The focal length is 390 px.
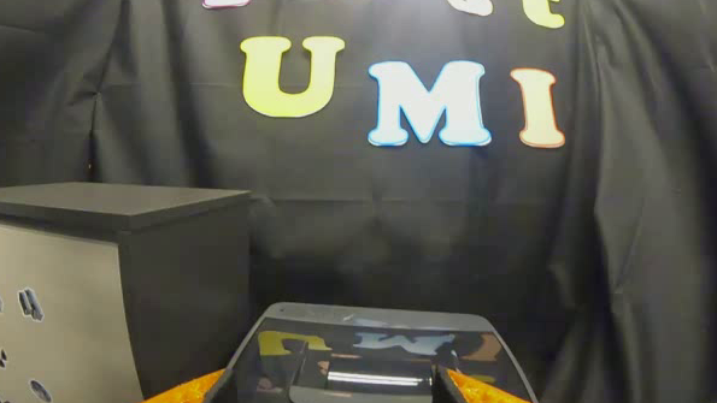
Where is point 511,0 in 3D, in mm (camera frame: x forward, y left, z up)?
(1177, -556, 841)

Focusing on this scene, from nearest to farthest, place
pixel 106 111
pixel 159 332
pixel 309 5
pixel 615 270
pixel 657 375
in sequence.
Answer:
1. pixel 159 332
2. pixel 657 375
3. pixel 615 270
4. pixel 106 111
5. pixel 309 5

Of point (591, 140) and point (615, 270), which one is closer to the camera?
point (615, 270)

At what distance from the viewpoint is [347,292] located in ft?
3.608

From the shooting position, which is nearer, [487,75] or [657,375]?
[657,375]

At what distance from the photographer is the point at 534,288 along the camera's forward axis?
1135 mm

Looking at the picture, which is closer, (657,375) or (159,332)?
(159,332)

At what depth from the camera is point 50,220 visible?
0.256 metres

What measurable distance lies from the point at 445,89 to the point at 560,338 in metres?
0.999

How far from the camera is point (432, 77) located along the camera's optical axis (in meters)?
1.147

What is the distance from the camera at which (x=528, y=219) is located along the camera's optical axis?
44.65 inches

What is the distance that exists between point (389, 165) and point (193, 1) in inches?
36.31

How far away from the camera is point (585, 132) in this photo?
1126 mm

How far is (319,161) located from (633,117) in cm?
95.4

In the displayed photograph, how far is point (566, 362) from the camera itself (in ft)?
3.351

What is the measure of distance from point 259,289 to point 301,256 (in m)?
0.169

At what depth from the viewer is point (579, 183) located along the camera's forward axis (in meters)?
1.122

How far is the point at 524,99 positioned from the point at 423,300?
0.784 metres

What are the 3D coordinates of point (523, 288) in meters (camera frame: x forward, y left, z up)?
(1.130, -0.518, -0.303)

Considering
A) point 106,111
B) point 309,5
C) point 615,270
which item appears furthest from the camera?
point 309,5

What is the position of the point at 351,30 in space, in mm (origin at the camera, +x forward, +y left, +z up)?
(1172, 19, 638)

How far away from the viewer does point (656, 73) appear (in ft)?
2.758

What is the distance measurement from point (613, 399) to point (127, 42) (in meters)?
1.900
